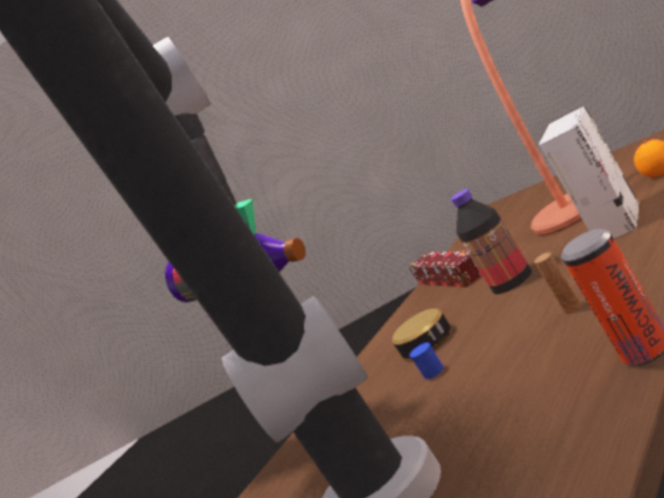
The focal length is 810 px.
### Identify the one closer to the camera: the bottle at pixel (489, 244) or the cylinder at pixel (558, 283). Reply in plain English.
In this photo, of the bottle at pixel (489, 244) and the cylinder at pixel (558, 283), the one closer to the camera is the cylinder.

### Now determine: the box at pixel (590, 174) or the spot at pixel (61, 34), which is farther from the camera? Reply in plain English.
Of the box at pixel (590, 174) and the spot at pixel (61, 34), the one with the larger depth is the box at pixel (590, 174).

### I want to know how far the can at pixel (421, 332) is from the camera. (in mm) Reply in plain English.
In camera coordinates, the can at pixel (421, 332) has a depth of 1141 millimeters.

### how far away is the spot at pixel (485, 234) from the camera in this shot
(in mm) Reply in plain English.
Measured from the camera, the spot at pixel (485, 234) is 1158 millimeters away.

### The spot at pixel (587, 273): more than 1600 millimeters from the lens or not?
nope

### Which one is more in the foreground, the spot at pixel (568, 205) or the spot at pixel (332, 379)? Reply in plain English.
Between the spot at pixel (332, 379) and the spot at pixel (568, 205), the nearer to the camera turns out to be the spot at pixel (332, 379).

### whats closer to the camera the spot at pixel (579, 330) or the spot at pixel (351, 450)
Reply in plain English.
In this photo, of the spot at pixel (579, 330) and the spot at pixel (351, 450), the one closer to the camera is the spot at pixel (351, 450).

